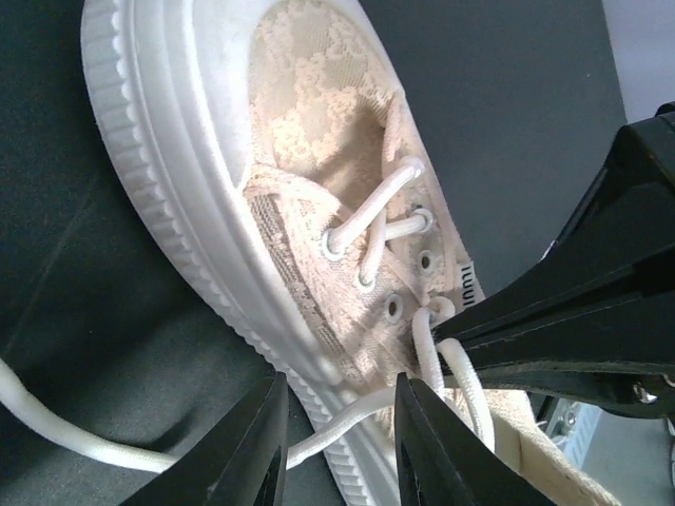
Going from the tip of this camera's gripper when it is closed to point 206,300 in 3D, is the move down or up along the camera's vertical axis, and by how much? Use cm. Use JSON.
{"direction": "up", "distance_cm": 1.9}

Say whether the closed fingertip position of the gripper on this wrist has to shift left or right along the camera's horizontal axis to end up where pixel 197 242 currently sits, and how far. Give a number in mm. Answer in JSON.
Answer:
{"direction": "left", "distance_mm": 38}

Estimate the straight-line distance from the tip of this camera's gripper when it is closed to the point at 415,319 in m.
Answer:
0.037

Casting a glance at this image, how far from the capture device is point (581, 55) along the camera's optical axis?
16.51 inches

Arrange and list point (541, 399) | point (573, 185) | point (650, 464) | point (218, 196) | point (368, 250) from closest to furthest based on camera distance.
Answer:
point (218, 196) < point (368, 250) < point (541, 399) < point (573, 185) < point (650, 464)

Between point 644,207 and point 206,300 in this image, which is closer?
point 644,207

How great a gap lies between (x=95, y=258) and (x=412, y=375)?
0.096 metres

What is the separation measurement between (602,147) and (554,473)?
0.407 m

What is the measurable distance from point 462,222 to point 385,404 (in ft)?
0.524

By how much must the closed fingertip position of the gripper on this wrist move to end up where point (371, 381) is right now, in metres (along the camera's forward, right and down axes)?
(0.021, 0.009, 0.002)

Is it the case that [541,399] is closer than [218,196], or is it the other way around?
[218,196]

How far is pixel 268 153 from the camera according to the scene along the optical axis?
0.340ft

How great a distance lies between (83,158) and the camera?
116 millimetres

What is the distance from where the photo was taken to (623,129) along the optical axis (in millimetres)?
118

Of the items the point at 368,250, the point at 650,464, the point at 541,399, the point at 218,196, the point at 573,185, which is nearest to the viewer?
the point at 218,196

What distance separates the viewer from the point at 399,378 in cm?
9.1

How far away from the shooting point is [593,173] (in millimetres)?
422

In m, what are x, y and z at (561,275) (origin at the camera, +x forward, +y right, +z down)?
(0.110, 0.059, 0.005)

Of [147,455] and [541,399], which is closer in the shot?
[147,455]

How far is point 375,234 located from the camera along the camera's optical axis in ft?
0.395

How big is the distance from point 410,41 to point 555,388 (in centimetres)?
18.7

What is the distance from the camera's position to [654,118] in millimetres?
114

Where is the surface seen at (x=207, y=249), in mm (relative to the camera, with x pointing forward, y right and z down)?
(108, -34, -2)

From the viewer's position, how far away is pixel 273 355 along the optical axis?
133mm

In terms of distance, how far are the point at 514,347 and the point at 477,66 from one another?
0.738 ft

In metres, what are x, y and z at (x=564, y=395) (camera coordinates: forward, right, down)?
(0.131, 0.072, 0.045)

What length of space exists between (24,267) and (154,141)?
0.048 metres
